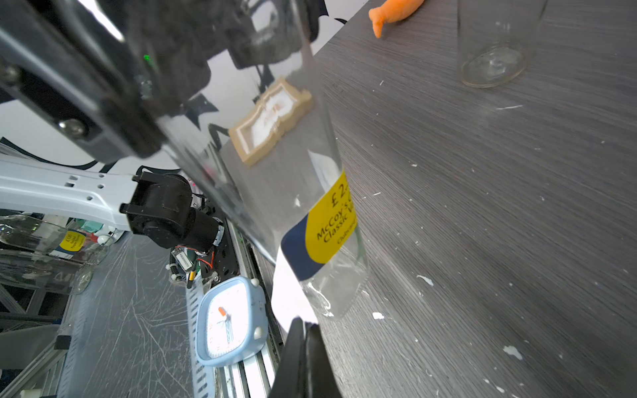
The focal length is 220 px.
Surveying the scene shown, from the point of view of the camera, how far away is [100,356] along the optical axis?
1.455 ft

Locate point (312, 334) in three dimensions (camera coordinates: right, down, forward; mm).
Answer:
(2, 45, 81)

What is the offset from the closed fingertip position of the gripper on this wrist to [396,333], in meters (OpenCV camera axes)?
(0.087, 0.070, 0.123)

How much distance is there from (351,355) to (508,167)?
24.3 cm

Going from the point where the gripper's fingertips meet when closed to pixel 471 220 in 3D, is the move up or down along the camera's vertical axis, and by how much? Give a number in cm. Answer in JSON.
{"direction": "up", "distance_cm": 3.1}

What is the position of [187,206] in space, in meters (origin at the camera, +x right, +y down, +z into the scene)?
(-0.184, 0.009, 0.343)

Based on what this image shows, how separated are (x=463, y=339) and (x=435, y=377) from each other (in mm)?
39

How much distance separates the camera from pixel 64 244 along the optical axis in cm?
57.7

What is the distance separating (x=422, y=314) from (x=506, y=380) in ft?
0.215

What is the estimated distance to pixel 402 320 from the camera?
219 mm

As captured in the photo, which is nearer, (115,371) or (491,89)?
(491,89)

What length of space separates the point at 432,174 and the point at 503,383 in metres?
0.187

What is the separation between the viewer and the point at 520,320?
7.08 inches

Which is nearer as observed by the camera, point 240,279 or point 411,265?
point 411,265

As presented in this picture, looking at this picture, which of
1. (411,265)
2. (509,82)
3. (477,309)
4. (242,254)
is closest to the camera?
(477,309)

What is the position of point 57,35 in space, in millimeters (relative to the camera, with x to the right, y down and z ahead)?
(-51, -32, 46)

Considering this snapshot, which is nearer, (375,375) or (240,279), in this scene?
(375,375)

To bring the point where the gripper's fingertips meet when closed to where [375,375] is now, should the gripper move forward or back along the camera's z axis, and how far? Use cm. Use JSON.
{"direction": "forward", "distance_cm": 11.6}

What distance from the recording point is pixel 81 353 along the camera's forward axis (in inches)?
19.03

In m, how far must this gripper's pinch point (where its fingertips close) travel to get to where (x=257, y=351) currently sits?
0.226

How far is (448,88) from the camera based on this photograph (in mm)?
311

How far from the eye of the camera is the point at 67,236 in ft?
1.907

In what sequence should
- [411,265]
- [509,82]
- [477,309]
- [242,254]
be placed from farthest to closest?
[242,254]
[509,82]
[411,265]
[477,309]

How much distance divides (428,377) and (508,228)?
0.479 ft

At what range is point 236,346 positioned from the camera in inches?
10.48

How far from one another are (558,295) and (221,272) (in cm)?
38.8

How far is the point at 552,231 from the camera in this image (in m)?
0.193
